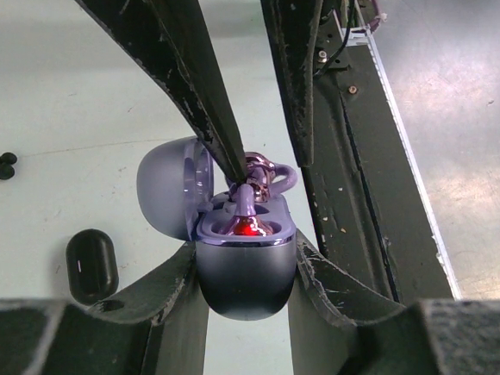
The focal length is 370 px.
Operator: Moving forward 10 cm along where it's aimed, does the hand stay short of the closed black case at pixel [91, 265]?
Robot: No.
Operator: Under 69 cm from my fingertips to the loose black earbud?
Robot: Yes.
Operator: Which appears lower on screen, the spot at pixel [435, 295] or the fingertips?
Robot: The spot at pixel [435, 295].
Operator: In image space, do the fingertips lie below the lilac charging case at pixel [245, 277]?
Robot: No.
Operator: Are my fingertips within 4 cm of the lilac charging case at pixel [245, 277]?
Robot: No.
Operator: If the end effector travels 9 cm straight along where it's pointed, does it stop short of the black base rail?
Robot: Yes.
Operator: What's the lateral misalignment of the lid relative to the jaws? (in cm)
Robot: left 2.1
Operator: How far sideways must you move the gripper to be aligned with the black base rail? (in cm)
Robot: right 11.5
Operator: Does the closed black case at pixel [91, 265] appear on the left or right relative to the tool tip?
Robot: left
